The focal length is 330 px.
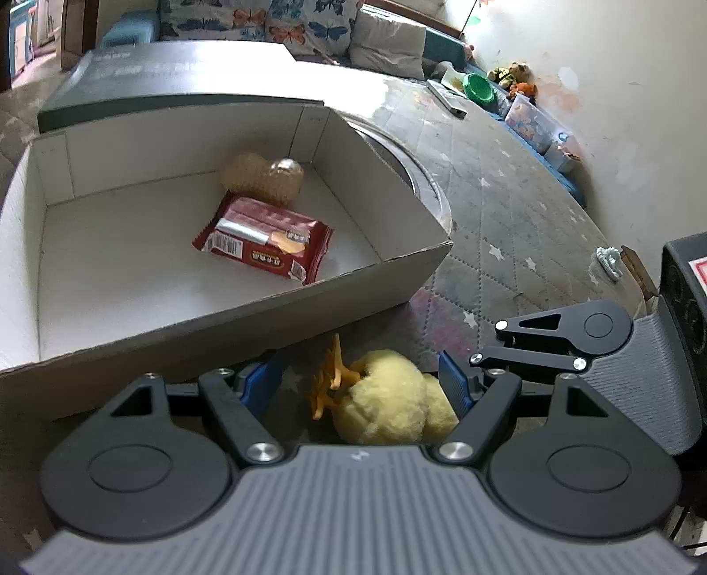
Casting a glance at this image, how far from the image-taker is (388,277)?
0.19 meters

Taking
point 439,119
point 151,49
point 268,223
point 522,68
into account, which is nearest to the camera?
point 268,223

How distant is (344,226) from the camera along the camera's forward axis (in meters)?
0.28

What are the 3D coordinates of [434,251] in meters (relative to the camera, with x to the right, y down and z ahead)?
(0.046, -0.015, 0.199)

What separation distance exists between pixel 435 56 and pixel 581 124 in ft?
3.95

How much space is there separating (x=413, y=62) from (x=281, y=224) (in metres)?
2.21

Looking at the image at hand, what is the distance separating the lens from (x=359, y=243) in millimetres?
277

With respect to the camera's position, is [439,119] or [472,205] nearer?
[472,205]

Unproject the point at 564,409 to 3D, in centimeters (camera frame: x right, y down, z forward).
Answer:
(5.3, 3.5, 6.9)

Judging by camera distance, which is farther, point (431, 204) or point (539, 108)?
point (539, 108)

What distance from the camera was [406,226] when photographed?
24.3 cm

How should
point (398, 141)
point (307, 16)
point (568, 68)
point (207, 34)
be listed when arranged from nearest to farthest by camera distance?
point (398, 141) → point (207, 34) → point (307, 16) → point (568, 68)

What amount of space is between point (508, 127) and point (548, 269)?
6.743 feet

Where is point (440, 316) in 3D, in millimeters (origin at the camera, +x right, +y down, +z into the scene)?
(65, 33, 262)

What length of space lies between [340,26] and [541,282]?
195.0 cm

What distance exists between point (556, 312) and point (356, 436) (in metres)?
0.13

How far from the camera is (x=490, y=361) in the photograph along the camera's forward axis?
17.5 centimetres

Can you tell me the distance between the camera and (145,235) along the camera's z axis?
204 mm

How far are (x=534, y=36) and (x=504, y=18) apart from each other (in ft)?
1.11

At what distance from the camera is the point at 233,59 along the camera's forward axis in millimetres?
292

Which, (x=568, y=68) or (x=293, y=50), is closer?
(x=293, y=50)

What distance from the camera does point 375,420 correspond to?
0.457 ft

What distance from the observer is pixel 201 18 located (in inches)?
43.77
